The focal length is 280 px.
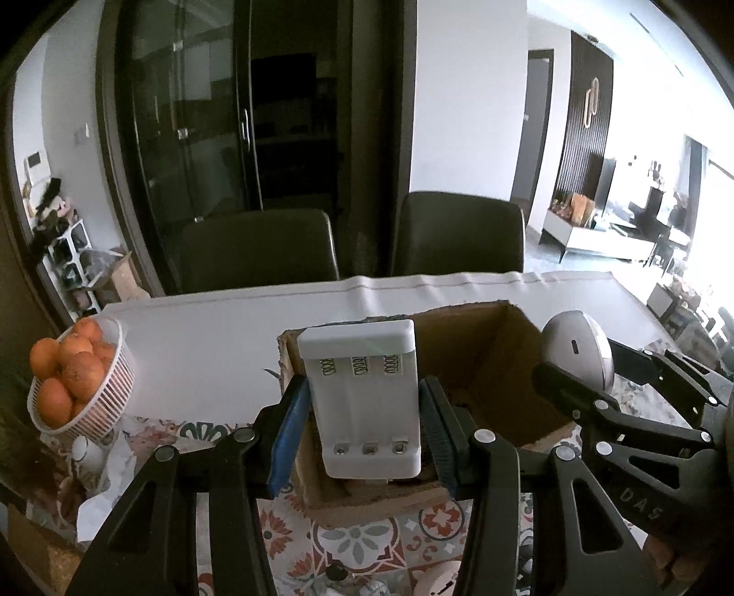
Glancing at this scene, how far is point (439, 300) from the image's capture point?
50.8 centimetres

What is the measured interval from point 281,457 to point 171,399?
0.37 metres

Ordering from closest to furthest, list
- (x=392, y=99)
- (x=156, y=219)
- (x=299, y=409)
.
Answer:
(x=299, y=409), (x=392, y=99), (x=156, y=219)

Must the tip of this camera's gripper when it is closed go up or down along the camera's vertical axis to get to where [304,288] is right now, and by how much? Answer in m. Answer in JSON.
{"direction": "up", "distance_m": 0.081}

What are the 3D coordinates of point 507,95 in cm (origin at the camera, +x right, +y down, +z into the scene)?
(69.8, -105.2, 93.3)

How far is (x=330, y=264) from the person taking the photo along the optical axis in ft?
1.90

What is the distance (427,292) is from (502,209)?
0.40 meters

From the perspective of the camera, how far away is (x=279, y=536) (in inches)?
8.40

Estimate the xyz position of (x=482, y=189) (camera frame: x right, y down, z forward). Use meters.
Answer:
(0.616, -0.640, 1.279)

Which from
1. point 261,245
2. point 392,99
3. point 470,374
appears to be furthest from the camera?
point 392,99

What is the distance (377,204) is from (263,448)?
1577mm

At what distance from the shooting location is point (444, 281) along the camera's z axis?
0.55 metres

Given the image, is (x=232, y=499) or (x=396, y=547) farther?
(x=396, y=547)

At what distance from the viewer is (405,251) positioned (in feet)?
2.37

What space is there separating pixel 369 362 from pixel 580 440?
15.02 inches

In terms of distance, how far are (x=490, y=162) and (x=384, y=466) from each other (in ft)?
4.89

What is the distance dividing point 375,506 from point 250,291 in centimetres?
47.8

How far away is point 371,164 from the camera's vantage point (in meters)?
1.35

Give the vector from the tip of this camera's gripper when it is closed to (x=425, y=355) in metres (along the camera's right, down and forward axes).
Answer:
(0.062, 0.009, 0.147)

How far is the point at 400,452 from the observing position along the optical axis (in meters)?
0.10

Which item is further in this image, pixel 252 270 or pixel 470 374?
pixel 252 270

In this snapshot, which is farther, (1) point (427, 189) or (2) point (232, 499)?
(1) point (427, 189)

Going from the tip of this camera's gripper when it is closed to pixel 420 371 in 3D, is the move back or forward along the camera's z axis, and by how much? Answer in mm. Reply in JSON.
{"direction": "forward", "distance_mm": 167}

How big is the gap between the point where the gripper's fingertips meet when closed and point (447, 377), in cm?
21.8

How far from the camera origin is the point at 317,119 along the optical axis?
1.15 m

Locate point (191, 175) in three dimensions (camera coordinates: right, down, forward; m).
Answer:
(-0.874, -0.695, 1.116)

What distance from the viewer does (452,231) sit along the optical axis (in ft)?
2.32
